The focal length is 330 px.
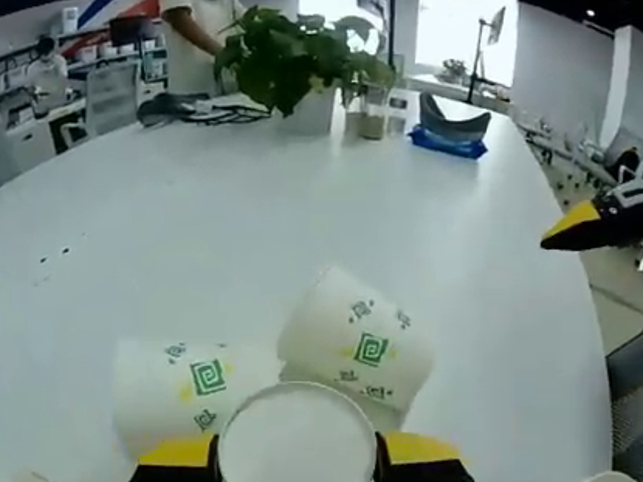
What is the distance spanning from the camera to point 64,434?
0.140 m

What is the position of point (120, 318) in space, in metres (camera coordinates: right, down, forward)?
(-0.173, 0.063, 0.237)

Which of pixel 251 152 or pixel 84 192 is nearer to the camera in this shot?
pixel 84 192

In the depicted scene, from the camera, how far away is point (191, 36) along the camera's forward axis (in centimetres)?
112.0

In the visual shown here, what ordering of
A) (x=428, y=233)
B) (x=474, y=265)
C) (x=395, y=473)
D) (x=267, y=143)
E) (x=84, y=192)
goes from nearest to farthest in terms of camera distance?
(x=395, y=473), (x=474, y=265), (x=428, y=233), (x=84, y=192), (x=267, y=143)

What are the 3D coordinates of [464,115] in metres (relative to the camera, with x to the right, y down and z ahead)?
(0.586, -0.525, 1.188)

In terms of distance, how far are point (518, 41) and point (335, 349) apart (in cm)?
578.3

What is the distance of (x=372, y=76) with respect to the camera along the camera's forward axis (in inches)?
25.04

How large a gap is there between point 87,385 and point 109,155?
0.634m

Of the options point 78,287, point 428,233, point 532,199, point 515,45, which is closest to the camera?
point 78,287

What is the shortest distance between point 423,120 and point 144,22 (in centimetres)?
396.0

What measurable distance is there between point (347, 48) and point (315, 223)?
449 mm

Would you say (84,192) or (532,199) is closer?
(84,192)

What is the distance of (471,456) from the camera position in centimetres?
16.0

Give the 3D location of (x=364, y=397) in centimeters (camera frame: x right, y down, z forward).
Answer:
(3.0, 10.0, 19.4)

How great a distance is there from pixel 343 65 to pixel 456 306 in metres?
0.551

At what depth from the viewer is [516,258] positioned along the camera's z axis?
0.351 meters

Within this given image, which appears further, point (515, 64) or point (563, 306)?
point (515, 64)

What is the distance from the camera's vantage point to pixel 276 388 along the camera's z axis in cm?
10.5

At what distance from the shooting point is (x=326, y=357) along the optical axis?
0.173 metres

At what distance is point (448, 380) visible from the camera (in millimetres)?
211

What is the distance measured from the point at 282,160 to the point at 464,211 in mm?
308

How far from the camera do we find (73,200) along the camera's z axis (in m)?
0.435
